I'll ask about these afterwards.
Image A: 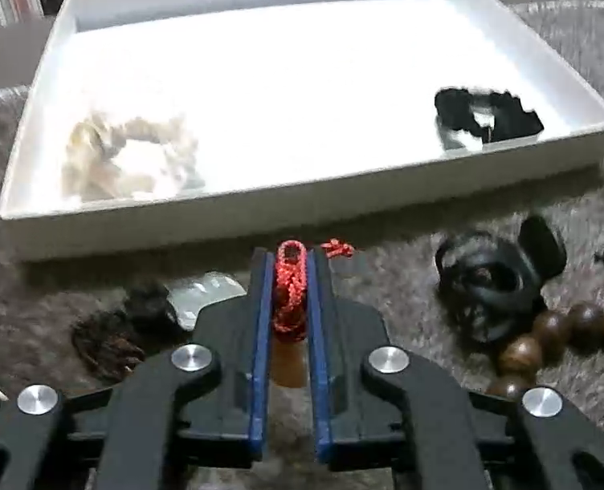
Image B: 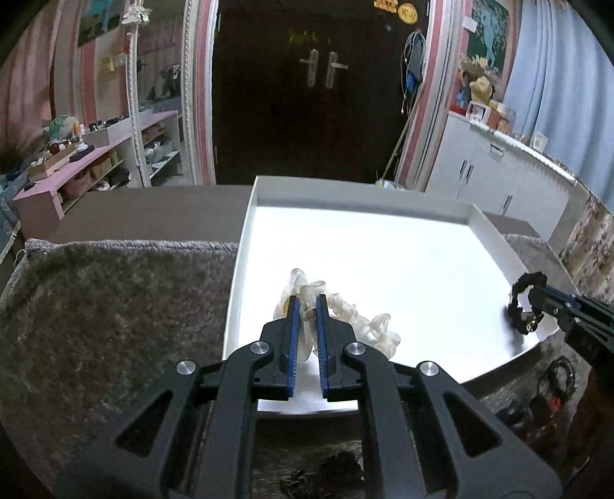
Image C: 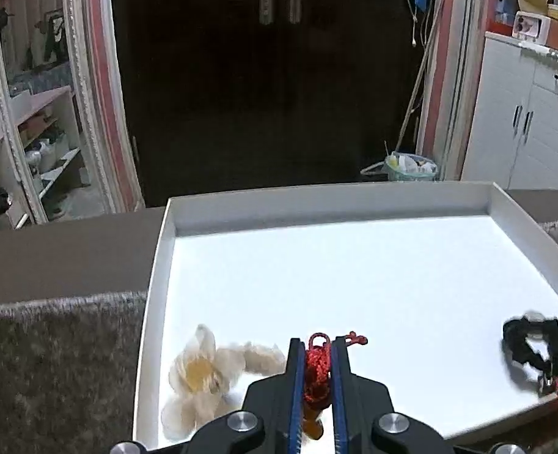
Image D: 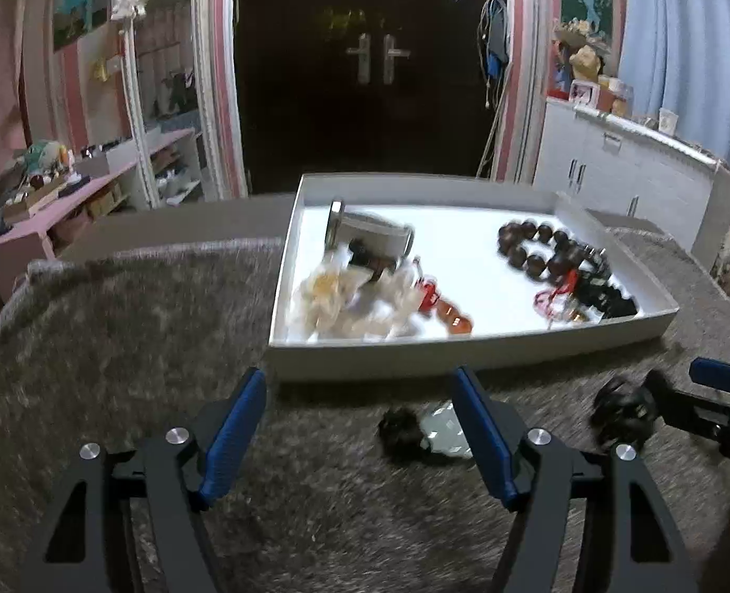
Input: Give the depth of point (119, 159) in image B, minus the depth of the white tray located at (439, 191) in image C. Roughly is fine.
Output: 0.72 m
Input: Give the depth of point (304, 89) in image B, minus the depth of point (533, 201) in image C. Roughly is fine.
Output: 0.94 m
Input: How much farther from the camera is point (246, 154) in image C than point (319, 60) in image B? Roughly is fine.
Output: 0.63 m
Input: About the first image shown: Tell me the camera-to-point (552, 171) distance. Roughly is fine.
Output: ~0.26 m
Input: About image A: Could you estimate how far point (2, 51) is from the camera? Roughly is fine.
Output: ~0.34 m
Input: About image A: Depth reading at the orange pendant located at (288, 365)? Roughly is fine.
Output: ~0.13 m
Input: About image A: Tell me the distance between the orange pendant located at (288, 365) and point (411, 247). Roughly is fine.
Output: ~0.12 m
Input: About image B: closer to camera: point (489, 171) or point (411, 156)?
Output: Point (489, 171)
